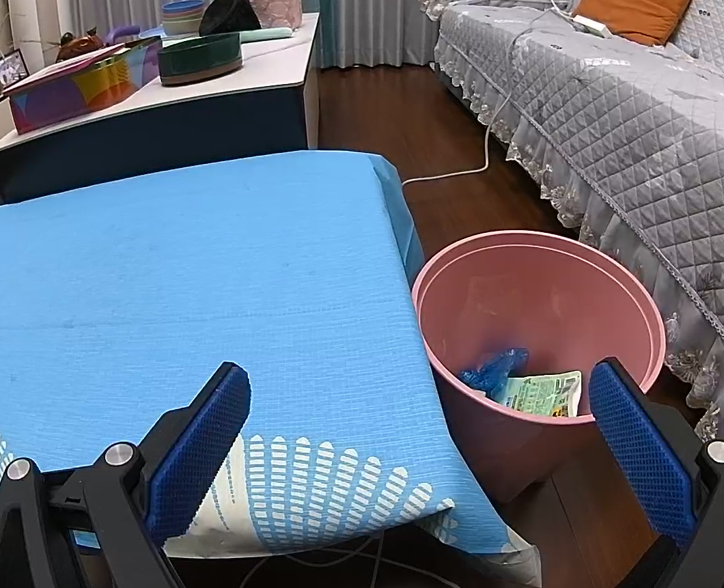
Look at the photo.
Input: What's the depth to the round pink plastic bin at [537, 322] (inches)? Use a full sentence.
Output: The depth of the round pink plastic bin at [537, 322] is 19.6 in.
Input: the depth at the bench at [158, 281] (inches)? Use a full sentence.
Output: The bench at [158, 281] sits 14.5 in from the camera.
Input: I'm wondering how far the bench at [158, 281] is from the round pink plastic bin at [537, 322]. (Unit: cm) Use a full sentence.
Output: From the round pink plastic bin at [537, 322] to the bench at [158, 281] it is 43.7 cm.
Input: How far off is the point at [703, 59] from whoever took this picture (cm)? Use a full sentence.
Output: In camera coordinates, the point at [703, 59] has a depth of 82.4 cm.
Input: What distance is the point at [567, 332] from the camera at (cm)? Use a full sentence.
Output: The estimated depth of the point at [567, 332] from the camera is 47.6 cm.
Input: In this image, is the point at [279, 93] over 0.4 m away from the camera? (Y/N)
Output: Y.
